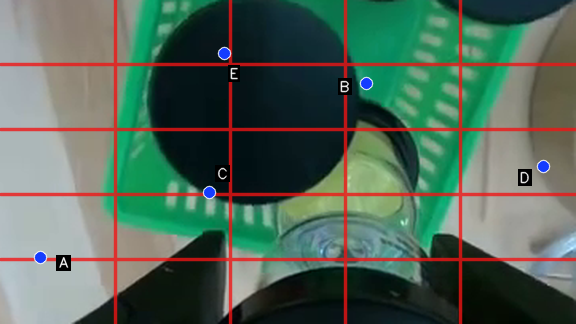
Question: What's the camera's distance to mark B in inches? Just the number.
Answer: 8.5

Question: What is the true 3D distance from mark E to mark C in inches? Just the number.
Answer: 1.2

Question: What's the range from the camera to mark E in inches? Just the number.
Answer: 4.3

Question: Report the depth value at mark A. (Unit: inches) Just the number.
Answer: 9.0

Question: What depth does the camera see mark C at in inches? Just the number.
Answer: 4.7

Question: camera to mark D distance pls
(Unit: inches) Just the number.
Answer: 9.3

